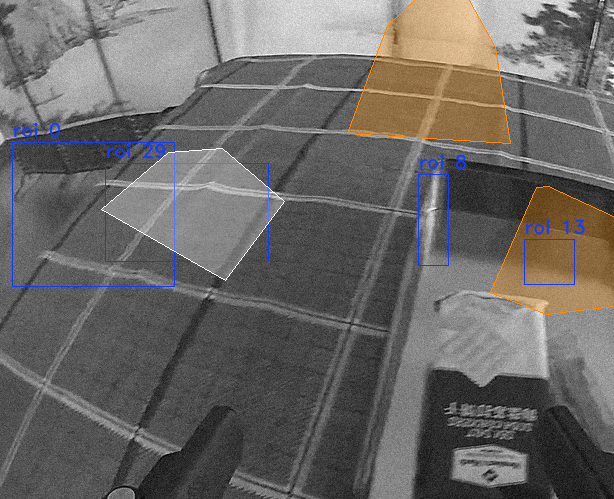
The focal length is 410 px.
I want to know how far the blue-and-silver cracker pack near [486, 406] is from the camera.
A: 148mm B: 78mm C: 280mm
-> A
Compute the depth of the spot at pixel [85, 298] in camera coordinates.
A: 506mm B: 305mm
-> B
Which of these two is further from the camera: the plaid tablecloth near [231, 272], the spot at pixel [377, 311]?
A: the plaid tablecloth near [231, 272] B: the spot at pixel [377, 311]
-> A
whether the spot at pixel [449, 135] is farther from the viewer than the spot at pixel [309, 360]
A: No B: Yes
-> B
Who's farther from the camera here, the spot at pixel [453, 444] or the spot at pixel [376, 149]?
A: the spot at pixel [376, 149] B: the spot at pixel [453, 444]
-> A
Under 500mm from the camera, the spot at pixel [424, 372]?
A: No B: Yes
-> B
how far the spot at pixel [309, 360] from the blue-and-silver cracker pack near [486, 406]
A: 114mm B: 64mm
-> A
